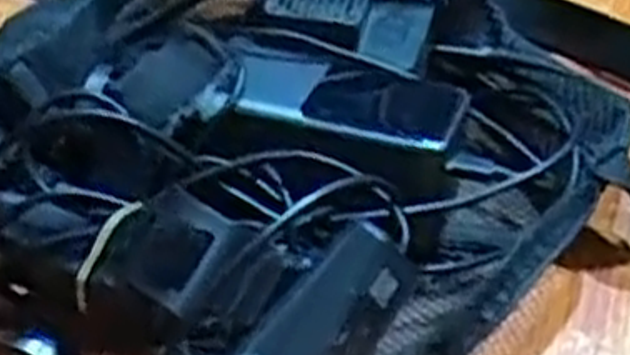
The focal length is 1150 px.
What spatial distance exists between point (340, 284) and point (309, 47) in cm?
12.9

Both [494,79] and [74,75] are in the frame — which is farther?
[494,79]

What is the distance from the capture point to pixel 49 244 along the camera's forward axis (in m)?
0.391

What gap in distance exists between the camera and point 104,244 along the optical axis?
0.388 meters

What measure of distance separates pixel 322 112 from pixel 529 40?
0.450ft

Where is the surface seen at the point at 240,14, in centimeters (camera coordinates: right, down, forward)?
(-3.0, -6.6, 46.8)

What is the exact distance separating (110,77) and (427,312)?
142 mm

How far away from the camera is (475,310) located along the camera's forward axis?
376 millimetres

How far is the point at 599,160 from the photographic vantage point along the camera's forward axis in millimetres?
435

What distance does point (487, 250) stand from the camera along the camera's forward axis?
17.11 inches

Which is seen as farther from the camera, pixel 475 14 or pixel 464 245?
pixel 475 14

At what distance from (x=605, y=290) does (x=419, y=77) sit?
11.0cm

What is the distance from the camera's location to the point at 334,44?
0.460m

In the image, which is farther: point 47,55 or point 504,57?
point 504,57

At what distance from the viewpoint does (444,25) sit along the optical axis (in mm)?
500

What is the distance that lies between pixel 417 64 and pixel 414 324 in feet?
0.353

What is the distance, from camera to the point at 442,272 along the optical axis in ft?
1.406

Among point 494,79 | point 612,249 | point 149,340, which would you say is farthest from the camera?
point 494,79

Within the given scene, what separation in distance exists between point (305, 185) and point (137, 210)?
0.186 ft

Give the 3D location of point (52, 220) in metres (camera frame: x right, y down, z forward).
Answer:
(-0.089, 0.015, 0.392)

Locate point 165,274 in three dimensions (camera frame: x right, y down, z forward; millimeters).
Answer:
(-48, 31, 371)

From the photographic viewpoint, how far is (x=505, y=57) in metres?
0.504

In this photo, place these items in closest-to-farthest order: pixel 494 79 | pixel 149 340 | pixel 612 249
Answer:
1. pixel 149 340
2. pixel 612 249
3. pixel 494 79
